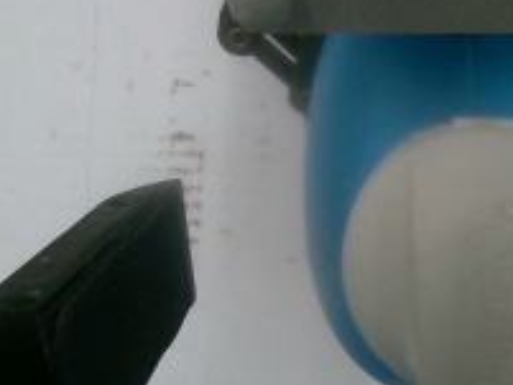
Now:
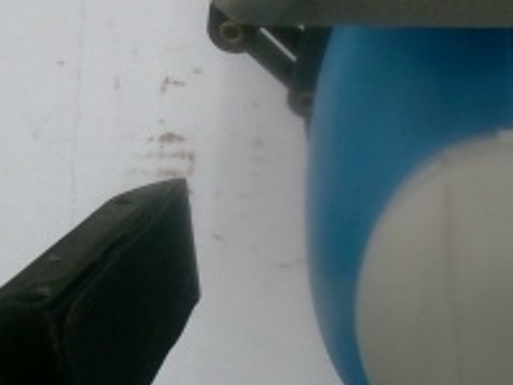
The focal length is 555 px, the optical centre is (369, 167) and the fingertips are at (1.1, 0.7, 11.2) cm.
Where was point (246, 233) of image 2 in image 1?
[254, 228]
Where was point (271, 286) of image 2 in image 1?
[278, 279]
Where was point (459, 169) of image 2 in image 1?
[419, 148]
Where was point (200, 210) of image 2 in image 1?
[209, 206]
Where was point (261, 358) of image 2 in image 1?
[268, 348]
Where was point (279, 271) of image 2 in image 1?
[285, 264]
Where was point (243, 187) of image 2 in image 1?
[251, 183]
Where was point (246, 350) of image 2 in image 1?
[254, 341]
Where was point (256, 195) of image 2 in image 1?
[263, 190]
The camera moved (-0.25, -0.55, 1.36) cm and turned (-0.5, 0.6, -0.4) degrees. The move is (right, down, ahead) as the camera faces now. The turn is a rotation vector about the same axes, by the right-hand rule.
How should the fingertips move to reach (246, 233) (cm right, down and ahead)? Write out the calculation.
Same point in image 1: (254, 228)
Lens distortion: small
Without the rotation = (254, 228) rotated by (0.5, -0.6, 0.4) degrees = (248, 222)
Parallax in y = 222 - 233 = -11 px
Pixels from centre = 222 - 167 = 55 px
Depth = (focal length × move down - pixels from centre × move ahead) / parallax = (555 × (-0.55) - 55 × 1.36) / (-11) = (-305.25 - 74.8) / (-11) = -380.05 / (-11) = 34.6 cm
Right of the camera = (x - centre x) × depth / focal length = (246 - 369) × 34.6 / 555 = -7.7 cm
Down from the camera = (y - centre y) × depth / focal length = (233 - 167) × 34.6 / 555 = 4.1 cm
Offset = (right, down, depth) - fingertips = (-7.7, 4.1, 34.6) - (1.1, 0.7, 11.2) = (-8.8, 3.4, 23.4) cm
Between the fingers? no
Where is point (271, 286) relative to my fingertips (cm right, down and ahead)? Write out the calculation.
Same point in image 1: (278, 279)
Lens distortion: small, but the parallax is too slight for a reliable depth
Depth by eye ≈ 33.7 cm
Right of the camera = (x - centre x) × depth / focal length = (271 - 369) × 33.7 / 555 = -6.0 cm
Down from the camera = (y - centre y) × depth / focal length = (286 - 167) × 33.7 / 555 = 7.2 cm
Offset = (right, down, depth) - fingertips = (-6.0, 7.2, 33.7) - (1.1, 0.7, 11.2) = (-7.1, 6.5, 22.5) cm
Between the fingers? no
